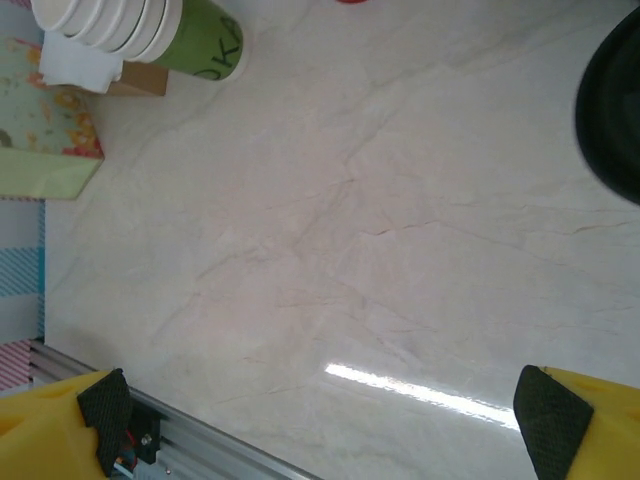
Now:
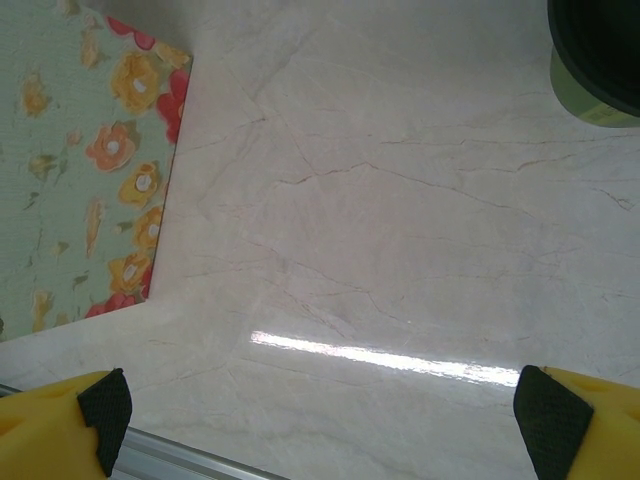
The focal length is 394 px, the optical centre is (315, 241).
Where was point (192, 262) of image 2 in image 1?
[285, 294]
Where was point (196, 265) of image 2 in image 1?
[288, 297]
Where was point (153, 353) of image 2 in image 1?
[247, 369]
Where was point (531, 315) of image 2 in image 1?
[588, 365]
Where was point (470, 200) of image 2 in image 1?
[530, 257]
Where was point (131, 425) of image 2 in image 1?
[221, 429]
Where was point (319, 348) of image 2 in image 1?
[390, 377]
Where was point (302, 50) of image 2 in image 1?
[386, 126]
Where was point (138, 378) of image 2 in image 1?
[233, 389]
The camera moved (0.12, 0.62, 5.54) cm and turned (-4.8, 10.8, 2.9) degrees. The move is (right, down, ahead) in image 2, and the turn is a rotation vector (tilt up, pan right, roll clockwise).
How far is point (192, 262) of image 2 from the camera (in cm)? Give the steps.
In image 1: (285, 294)
Lens distortion: small
Without the rotation = (285, 294) rotated by (4.8, -10.8, -2.9) degrees = (211, 265)
Shift in x = 211 - 192 = 19 px
Pixels from centre = 211 - 315 = -104 px
Depth = (focal length · move right - pixels from centre · move ahead) / shift = (394 · 0.12 - (-104) · 5.54) / 19 = (47.28 - (-576.16)) / 19 = 623.44 / 19 = 32.8 cm
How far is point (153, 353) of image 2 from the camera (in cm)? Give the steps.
In image 1: (247, 369)
Lens distortion: small
Without the rotation = (247, 369) rotated by (4.8, -10.8, -2.9) degrees = (176, 344)
Shift in x = 176 - 153 = 23 px
Pixels from centre = 176 - 315 = -139 px
Depth = (focal length · move right - pixels from centre · move ahead) / shift = (394 · 0.12 - (-139) · 5.54) / 23 = (47.28 - (-770.06)) / 23 = 817.34 / 23 = 35.5 cm
